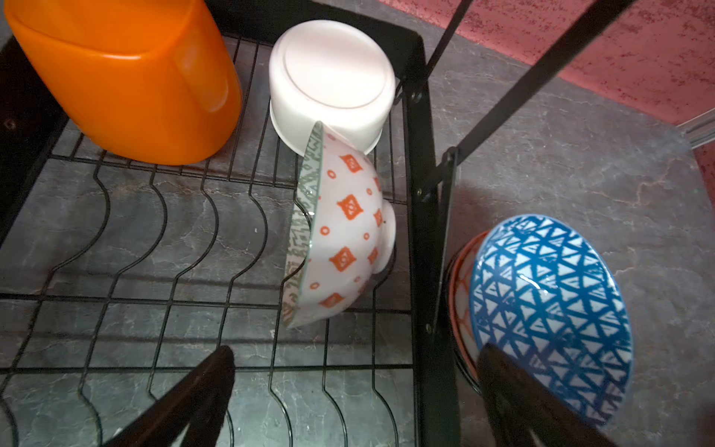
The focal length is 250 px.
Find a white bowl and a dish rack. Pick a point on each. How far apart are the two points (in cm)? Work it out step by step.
White bowl: at (331, 75), depth ≈ 19.0 cm
Dish rack: at (113, 326), depth ≈ 17.4 cm
Gap across the image ≈ 22.8 cm
Depth gap = 19.0 - 17.4 = 1.6 cm
Total distance = √(gap across the image² + depth gap²) = √(22.8² + 1.6²) = 22.9 cm
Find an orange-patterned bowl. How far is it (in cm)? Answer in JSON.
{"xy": [458, 298], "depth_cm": 15.4}
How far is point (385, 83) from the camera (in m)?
0.200
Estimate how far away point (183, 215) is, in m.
0.208
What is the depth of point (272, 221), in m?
0.222
